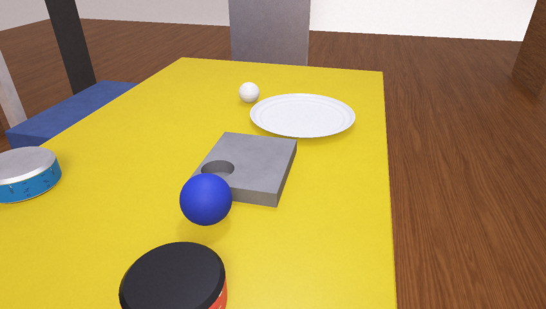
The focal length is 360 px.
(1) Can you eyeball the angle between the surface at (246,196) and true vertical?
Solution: 0°.
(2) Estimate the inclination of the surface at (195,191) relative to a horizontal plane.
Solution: 37°.
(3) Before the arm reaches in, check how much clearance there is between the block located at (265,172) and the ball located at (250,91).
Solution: 14 centimeters.
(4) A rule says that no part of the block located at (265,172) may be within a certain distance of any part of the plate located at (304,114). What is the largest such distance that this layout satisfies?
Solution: 2 centimeters.
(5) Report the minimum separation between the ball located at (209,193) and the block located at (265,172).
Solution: 1 centimeter.
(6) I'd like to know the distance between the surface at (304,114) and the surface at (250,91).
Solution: 11 centimeters.
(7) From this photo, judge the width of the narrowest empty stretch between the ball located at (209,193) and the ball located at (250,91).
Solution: 29 centimeters.
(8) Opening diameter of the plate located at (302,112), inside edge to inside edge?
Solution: 18 centimeters.
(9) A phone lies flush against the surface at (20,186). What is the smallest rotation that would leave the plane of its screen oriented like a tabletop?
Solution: 90°.
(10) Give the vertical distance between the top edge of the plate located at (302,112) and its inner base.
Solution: 1 centimeter.
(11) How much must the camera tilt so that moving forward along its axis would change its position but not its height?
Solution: 31°.
